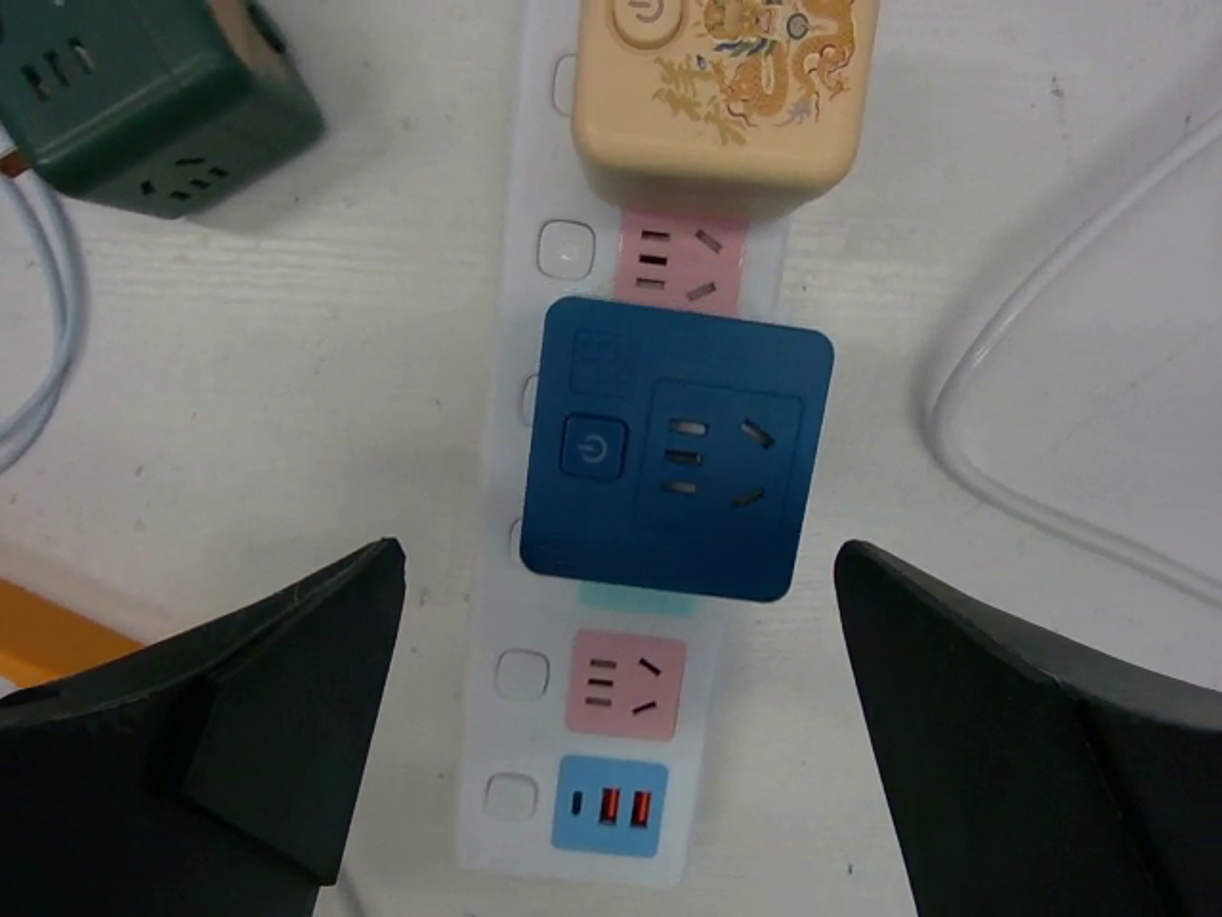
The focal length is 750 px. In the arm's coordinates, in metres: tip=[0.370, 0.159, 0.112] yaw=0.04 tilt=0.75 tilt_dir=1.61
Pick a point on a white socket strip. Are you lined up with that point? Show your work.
White socket strip: at (562, 234)
Where the gripper would land, going straight down: (620, 551)
Error right in the image ≈ -0.017 m
Error up in the image ≈ 0.074 m
Image right, in the arm's axes = (cos(yaw), sin(yaw)) = (cos(0.04), sin(0.04)) = (0.999, 0.040)
Image up, in the arm's axes = (-sin(yaw), cos(yaw)) = (-0.040, 0.999)
Move = error right × image right + error up × image up = -0.017 × (0.999, 0.040) + 0.074 × (-0.040, 0.999) = (-0.020, 0.073) m
Goal = tip + move = (0.370, 0.159) + (-0.020, 0.073) = (0.350, 0.232) m
Distance to move = √((-0.020)² + 0.073²) = 0.076 m
Lined up (within 0.02 m)? 0.076 ≥ 0.02, so no
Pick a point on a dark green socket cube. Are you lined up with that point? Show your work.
Dark green socket cube: at (149, 106)
Where the gripper would land, going straight down: (620, 551)
Error right in the image ≈ -0.109 m
Error up in the image ≈ 0.098 m
Image right, in the arm's axes = (cos(yaw), sin(yaw)) = (cos(0.04), sin(0.04)) = (0.999, 0.040)
Image up, in the arm's axes = (-sin(yaw), cos(yaw)) = (-0.040, 0.999)
Move = error right × image right + error up × image up = -0.109 × (0.999, 0.040) + 0.098 × (-0.040, 0.999) = (-0.113, 0.094) m
Goal = tip + move = (0.370, 0.159) + (-0.113, 0.094) = (0.257, 0.253) m
Distance to move = √((-0.113)² + 0.094²) = 0.147 m
Lined up (within 0.02 m)? 0.147 ≥ 0.02, so no
